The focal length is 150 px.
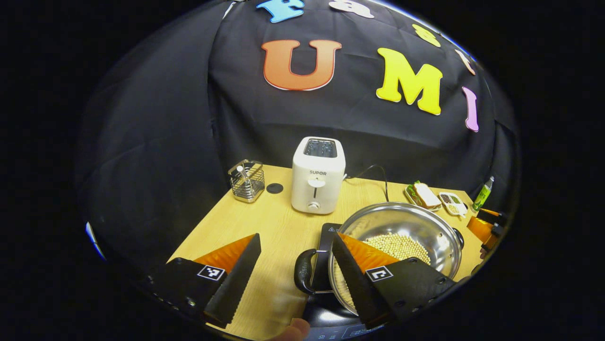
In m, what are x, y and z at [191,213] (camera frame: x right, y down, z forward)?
(-0.490, 0.204, 0.527)

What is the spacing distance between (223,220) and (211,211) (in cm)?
5.2

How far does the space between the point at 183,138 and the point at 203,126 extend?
10.5 cm

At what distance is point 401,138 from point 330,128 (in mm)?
318

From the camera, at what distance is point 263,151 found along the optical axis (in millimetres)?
622

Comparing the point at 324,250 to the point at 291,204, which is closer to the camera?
the point at 324,250

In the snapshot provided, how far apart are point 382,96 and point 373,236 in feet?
1.772

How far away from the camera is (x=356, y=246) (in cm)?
11.3

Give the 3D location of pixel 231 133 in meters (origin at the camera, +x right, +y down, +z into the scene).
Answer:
(-0.299, -0.191, 0.581)

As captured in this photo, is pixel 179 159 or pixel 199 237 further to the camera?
pixel 179 159

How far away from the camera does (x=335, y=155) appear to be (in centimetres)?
35.1

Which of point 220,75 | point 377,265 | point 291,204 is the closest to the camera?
point 377,265

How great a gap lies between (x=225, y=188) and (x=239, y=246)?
2.183 feet

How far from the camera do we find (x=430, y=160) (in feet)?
1.699

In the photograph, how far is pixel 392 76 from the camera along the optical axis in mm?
394

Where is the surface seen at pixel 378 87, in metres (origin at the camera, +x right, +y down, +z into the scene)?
(0.295, -0.367, 0.432)

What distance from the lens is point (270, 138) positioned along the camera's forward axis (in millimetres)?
586

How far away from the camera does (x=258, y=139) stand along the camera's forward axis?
1.940 feet

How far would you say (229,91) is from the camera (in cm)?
48.6

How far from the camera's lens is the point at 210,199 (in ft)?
2.016

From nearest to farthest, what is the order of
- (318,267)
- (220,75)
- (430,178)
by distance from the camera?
1. (318,267)
2. (220,75)
3. (430,178)

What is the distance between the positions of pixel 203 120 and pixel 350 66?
2.044 ft

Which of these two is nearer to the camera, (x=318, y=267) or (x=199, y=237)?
(x=318, y=267)
